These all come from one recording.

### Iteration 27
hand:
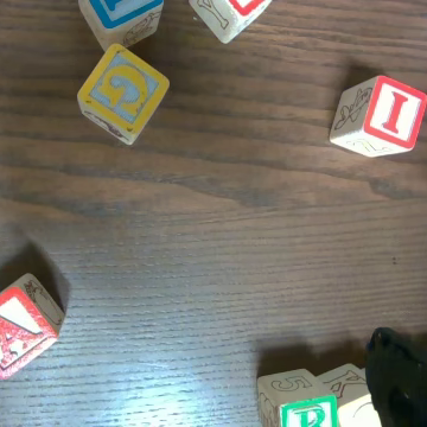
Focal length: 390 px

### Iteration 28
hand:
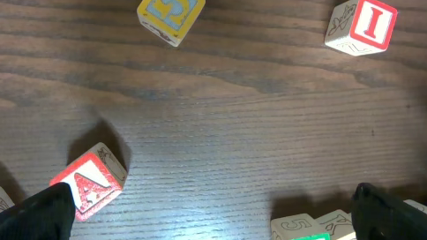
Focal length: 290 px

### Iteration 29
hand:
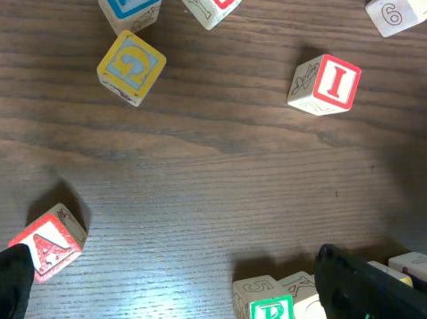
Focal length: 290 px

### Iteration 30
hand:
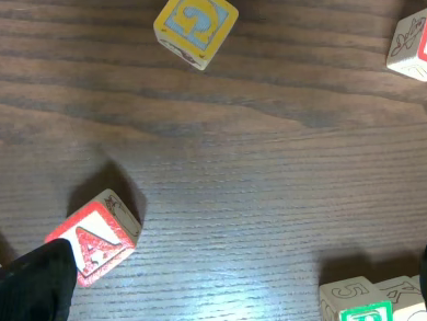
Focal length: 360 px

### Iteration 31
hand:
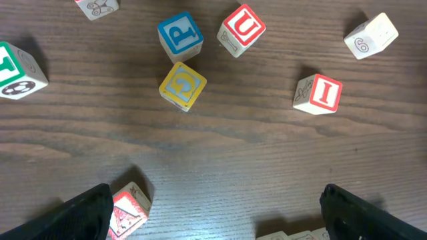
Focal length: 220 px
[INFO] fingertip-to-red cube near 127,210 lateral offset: left: 2.7 inches
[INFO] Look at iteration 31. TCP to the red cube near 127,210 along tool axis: 1.9 inches
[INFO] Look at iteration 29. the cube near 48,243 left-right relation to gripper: left
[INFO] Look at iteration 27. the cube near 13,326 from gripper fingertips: 3.7 inches
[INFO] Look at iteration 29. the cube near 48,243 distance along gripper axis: 2.1 inches
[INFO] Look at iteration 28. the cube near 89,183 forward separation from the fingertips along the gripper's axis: 2.1 inches
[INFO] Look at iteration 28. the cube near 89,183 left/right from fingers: left: 2.7 inches
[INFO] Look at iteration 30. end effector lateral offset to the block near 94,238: left: 2.7 inches
